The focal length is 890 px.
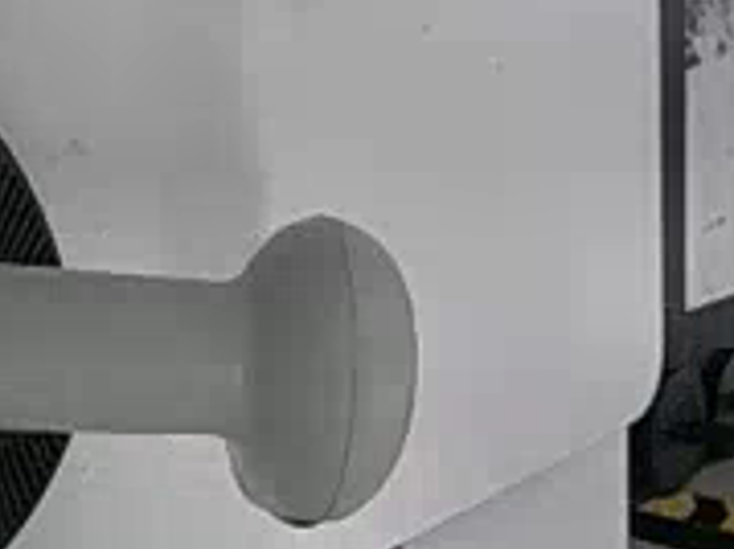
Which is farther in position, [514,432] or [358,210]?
[514,432]

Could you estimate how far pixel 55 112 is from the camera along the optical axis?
26.2 cm

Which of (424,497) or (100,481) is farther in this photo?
(424,497)

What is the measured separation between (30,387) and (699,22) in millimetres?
2431

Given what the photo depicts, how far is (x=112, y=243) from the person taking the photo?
0.276m

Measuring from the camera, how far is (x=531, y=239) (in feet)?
1.445

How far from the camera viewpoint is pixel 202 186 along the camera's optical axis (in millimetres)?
301

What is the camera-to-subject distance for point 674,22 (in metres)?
2.214

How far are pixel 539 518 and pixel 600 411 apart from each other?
0.093 metres

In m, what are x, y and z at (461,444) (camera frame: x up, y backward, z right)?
(-0.079, -0.408, 0.043)

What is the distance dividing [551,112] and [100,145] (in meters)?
0.250

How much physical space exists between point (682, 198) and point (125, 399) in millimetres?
2326

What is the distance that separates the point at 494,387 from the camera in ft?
1.397

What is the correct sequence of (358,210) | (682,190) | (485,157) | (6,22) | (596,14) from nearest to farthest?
(6,22) → (358,210) → (485,157) → (596,14) → (682,190)

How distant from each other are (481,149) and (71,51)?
0.201 meters

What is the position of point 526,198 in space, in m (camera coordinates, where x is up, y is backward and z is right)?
(0.036, -0.437, 0.077)

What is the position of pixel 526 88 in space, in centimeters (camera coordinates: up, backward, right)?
(8.8, -43.3, 7.5)

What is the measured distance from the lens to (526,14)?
1.412ft

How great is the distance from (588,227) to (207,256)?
0.247m

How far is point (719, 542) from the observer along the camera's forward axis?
139.3cm

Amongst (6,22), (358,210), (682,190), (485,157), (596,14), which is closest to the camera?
(6,22)

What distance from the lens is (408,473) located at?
0.382 meters

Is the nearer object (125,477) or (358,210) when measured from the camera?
(125,477)
